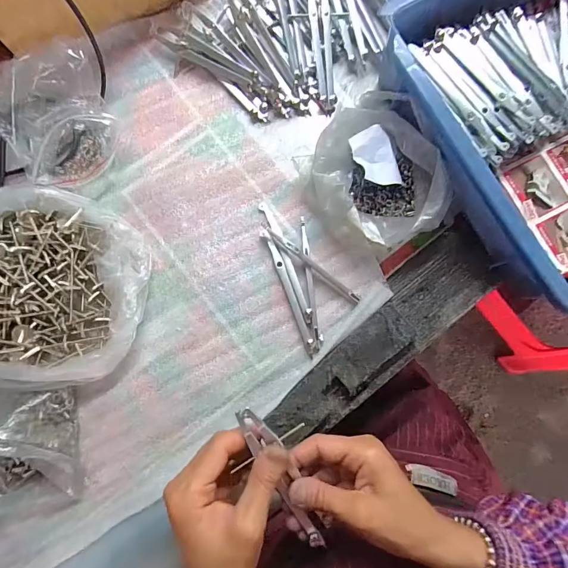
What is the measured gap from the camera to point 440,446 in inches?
18.26

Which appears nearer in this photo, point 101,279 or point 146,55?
point 101,279

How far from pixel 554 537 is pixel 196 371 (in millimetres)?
301

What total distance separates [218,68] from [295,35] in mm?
81

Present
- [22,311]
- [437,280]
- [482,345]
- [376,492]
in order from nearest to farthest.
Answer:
[376,492] < [22,311] < [437,280] < [482,345]

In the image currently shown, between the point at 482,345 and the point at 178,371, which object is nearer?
the point at 178,371

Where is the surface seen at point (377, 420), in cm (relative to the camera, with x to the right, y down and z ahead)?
(11.3, 16.5, 46.1)

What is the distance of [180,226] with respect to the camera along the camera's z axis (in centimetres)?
36.5

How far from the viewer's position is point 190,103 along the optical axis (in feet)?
1.247

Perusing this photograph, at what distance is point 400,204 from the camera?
1.195 ft

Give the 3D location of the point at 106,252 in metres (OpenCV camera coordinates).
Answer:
(-0.159, -0.029, 0.342)

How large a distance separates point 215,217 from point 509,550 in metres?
0.349

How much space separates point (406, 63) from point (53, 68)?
31.0 centimetres

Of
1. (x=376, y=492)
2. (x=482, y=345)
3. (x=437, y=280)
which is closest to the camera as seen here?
(x=376, y=492)

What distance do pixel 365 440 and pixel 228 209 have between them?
0.778 ft

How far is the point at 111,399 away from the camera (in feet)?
1.130

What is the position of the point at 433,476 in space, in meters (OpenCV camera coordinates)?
(0.164, 0.211, 0.416)

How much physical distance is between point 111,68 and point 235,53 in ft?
0.408

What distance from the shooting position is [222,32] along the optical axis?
36.2 cm

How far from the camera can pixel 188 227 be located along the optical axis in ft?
1.198

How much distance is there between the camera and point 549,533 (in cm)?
27.5

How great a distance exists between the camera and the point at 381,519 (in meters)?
0.254

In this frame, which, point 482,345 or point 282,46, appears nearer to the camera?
point 282,46
